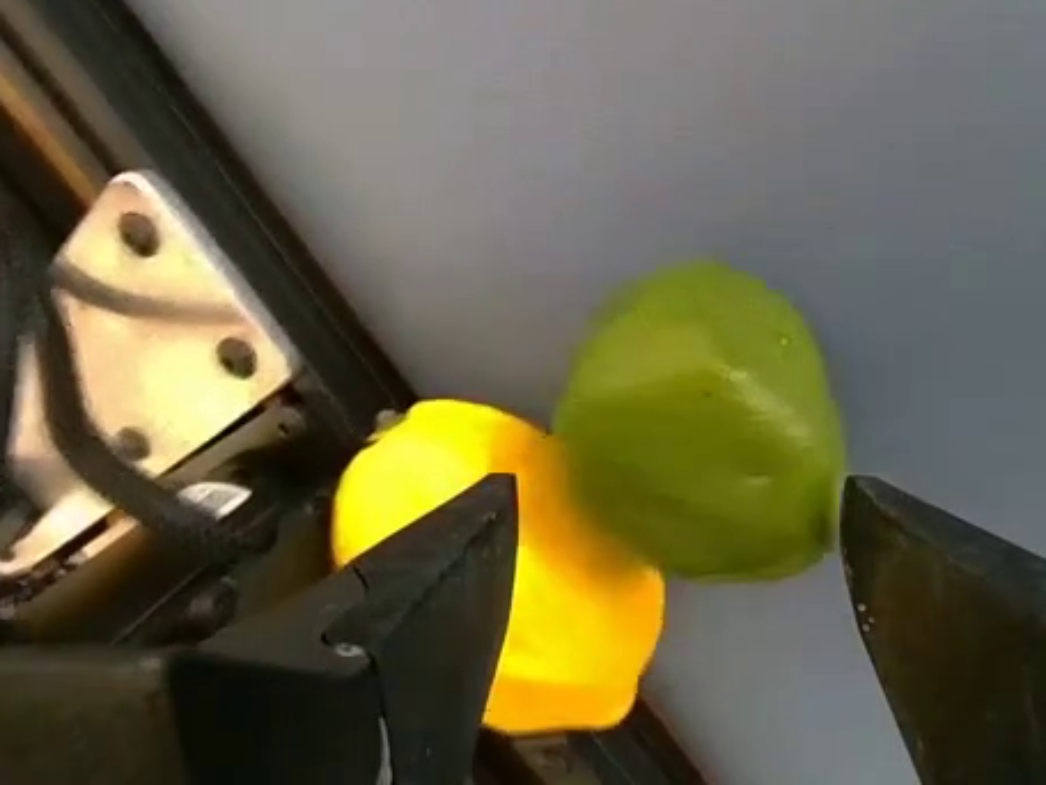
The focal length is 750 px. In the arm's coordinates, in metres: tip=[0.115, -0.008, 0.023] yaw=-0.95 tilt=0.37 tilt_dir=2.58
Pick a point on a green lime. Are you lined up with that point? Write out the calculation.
Green lime: pixel (703, 425)
Going straight down, the gripper lands at: (659, 505)
Gap right in the picture ≈ 0.005 m
Gap up in the picture ≈ 0.015 m
Picture right, in the arm's axes = (cos(yaw), sin(yaw)) = (cos(-0.95), sin(-0.95)) = (0.582, -0.813)
Picture up, in the arm's axes = (-sin(yaw), cos(yaw)) = (0.813, 0.582)
Move = gap right × picture right + gap up × picture up = 0.005 × (0.582, -0.813) + 0.015 × (0.813, 0.582) = (0.015, 0.005) m
New position = tip + move = (0.115, -0.008) + (0.015, 0.005) = (0.130, -0.003) m
Distance to move = √(0.015² + 0.005²) = 0.016 m
Lined up (within 0.02 m)? 0.016 < 0.02, so yes
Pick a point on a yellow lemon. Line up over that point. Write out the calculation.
Yellow lemon: pixel (586, 618)
Going straight down, the gripper lands at: (659, 505)
Gap right in the picture ≈ -0.011 m
Gap up in the picture ≈ -0.026 m
Picture right, in the arm's axes = (cos(yaw), sin(yaw)) = (cos(-0.95), sin(-0.95)) = (0.582, -0.813)
Picture up, in the arm's axes = (-sin(yaw), cos(yaw)) = (0.813, 0.582)
Move = gap right × picture right + gap up × picture up = -0.011 × (0.582, -0.813) + (-0.026) × (0.813, 0.582) = (-0.028, -0.006) m
New position = tip + move = (0.115, -0.008) + (-0.028, -0.006) = (0.087, -0.014) m
Distance to move = √((-0.028)² + (-0.006)²) = 0.029 m
Lined up before moving (within 0.02 m)? 0.029 ≥ 0.02, so no
